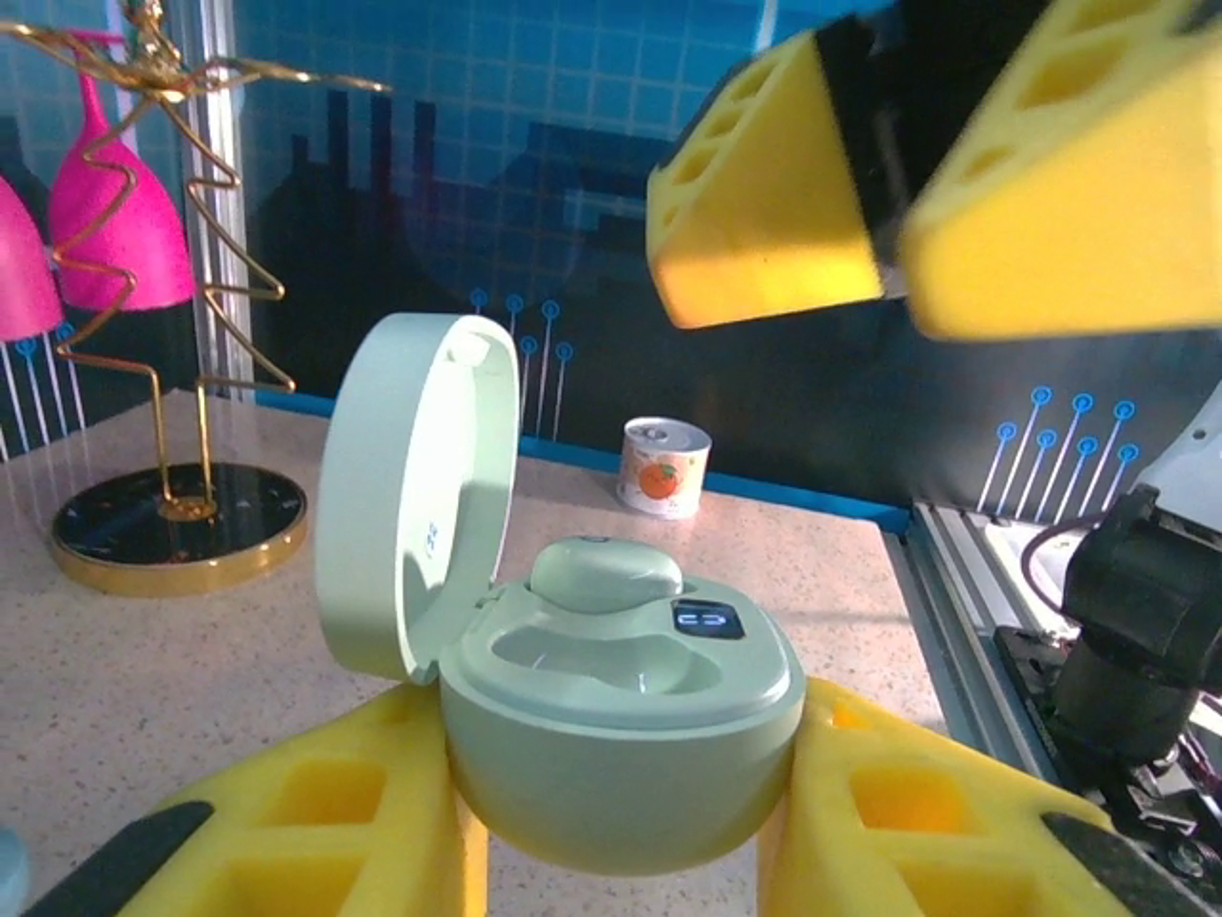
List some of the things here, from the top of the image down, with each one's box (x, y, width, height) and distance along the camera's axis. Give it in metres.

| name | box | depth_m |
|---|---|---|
| gold glass holder | [0, 0, 390, 596] | 0.493 |
| small tin can | [617, 416, 95, 104] | 0.609 |

